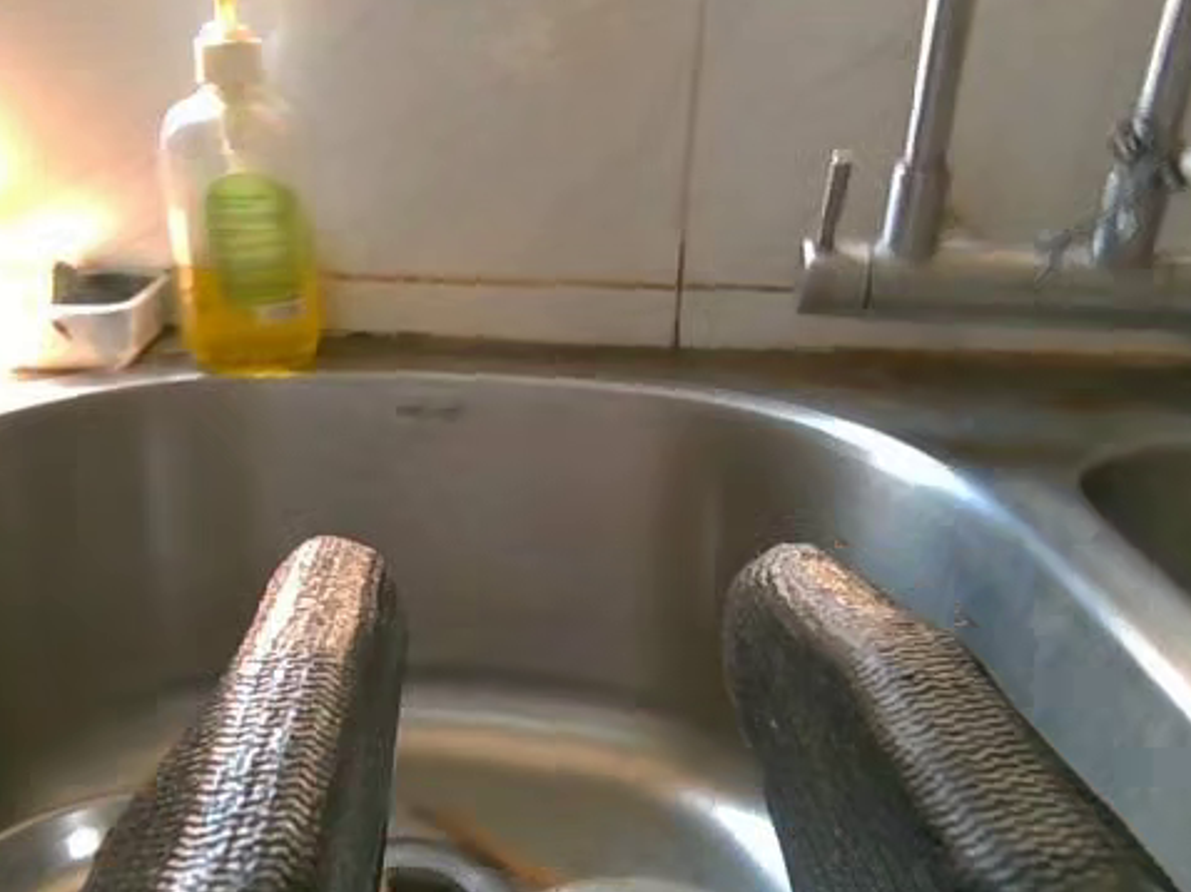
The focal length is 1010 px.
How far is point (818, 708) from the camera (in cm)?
7.9
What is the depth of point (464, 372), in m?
0.490
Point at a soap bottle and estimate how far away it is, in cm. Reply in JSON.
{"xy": [235, 210], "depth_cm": 45.8}
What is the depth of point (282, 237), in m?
0.466
